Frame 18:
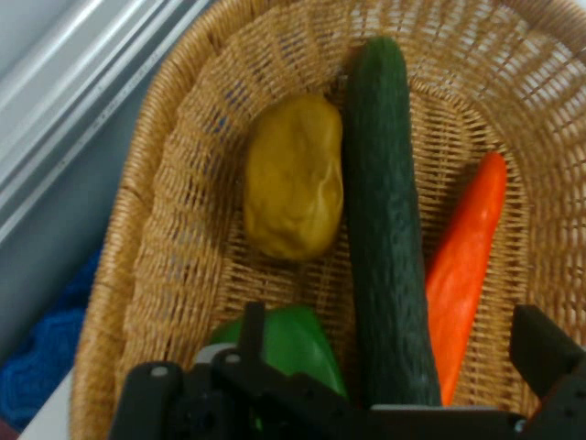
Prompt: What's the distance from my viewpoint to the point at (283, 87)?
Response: 347 millimeters

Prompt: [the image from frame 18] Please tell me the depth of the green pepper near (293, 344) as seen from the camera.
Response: 247 millimeters

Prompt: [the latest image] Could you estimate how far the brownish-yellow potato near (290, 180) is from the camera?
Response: 282 millimeters

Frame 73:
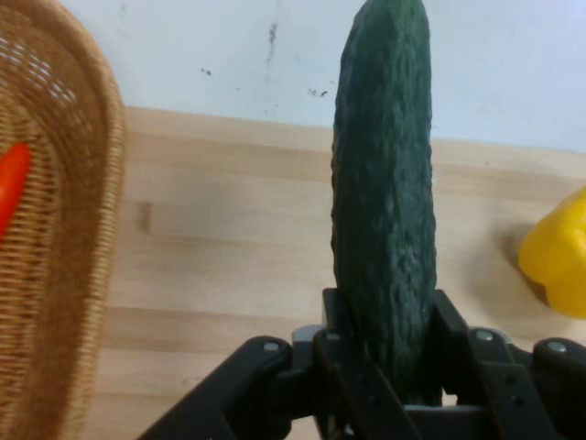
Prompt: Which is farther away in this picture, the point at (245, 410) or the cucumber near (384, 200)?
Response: the cucumber near (384, 200)

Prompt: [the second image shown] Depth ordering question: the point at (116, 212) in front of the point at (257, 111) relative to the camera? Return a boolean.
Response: true

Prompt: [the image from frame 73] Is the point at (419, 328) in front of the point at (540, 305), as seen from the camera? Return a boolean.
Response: true

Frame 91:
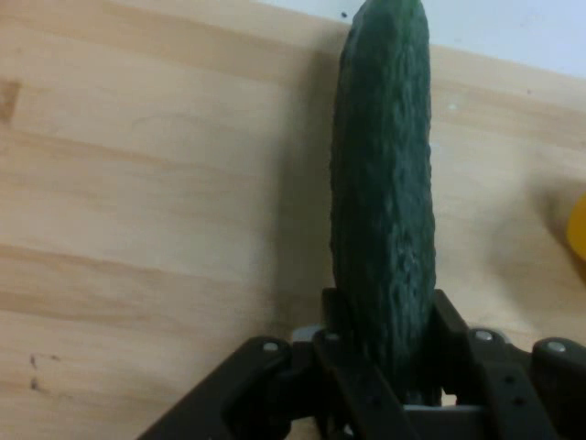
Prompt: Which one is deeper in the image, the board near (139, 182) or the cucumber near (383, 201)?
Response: the board

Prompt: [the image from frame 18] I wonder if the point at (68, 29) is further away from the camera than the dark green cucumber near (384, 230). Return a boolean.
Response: true

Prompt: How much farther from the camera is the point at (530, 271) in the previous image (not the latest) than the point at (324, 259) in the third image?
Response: 134 millimeters

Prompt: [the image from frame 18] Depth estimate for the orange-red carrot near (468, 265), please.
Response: 291 millimeters

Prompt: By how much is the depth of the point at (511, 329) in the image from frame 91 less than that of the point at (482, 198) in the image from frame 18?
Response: 69 millimeters

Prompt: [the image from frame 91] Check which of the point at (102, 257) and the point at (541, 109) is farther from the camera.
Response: the point at (541, 109)

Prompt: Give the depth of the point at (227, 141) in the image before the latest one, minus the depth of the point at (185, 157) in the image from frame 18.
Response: 69 millimeters

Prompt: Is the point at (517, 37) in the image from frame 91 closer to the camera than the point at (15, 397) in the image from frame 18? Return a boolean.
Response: true

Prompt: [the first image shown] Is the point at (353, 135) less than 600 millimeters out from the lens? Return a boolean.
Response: true

